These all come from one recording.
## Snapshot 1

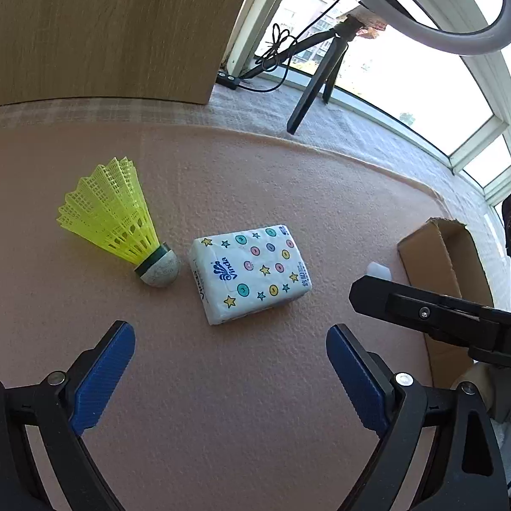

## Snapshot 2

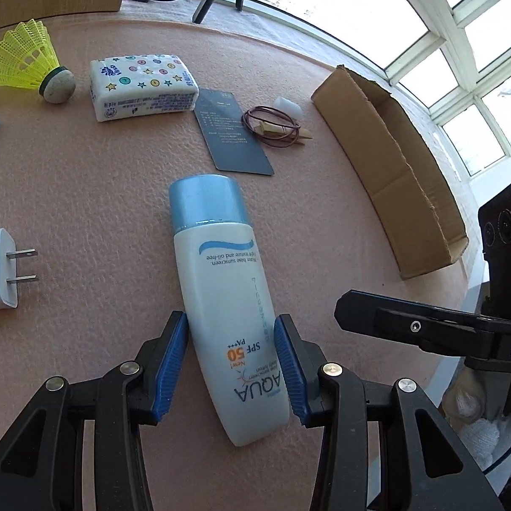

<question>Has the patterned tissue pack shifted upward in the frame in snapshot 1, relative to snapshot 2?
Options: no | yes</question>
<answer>no</answer>
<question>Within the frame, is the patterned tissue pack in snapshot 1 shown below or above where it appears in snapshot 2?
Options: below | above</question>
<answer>below</answer>
